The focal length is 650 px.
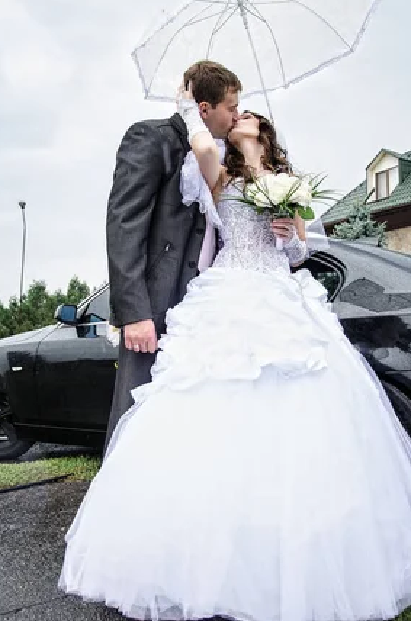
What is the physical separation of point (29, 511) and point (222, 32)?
9.58 ft

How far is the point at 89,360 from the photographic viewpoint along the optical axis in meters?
4.54

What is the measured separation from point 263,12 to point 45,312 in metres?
22.0

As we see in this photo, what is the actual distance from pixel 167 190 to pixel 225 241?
313mm

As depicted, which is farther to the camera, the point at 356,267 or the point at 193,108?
the point at 356,267

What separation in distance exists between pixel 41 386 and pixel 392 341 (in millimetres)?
2637

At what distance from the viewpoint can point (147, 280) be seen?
2579 millimetres

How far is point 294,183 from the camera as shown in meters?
2.40

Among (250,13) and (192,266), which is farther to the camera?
(250,13)

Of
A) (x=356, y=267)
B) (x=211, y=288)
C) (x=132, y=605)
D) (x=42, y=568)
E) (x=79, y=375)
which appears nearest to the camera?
(x=132, y=605)

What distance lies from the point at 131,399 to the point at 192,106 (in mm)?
1173

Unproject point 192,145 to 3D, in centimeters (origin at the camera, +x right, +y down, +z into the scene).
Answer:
(-5, -63, 242)

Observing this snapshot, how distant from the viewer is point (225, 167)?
2634 mm

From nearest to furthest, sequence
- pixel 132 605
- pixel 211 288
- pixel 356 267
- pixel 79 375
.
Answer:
1. pixel 132 605
2. pixel 211 288
3. pixel 356 267
4. pixel 79 375

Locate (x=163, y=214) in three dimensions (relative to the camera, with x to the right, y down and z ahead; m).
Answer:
(-0.17, -0.39, 2.57)

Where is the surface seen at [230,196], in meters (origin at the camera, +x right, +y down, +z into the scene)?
(0.10, -0.46, 2.57)

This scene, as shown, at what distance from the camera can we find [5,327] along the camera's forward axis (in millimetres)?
24430

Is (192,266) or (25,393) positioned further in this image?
(25,393)

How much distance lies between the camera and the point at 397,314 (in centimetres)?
342

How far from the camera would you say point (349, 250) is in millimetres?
3857

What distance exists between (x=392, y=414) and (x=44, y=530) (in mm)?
2074

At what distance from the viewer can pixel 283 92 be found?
3360 millimetres

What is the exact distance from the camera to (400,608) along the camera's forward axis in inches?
80.4
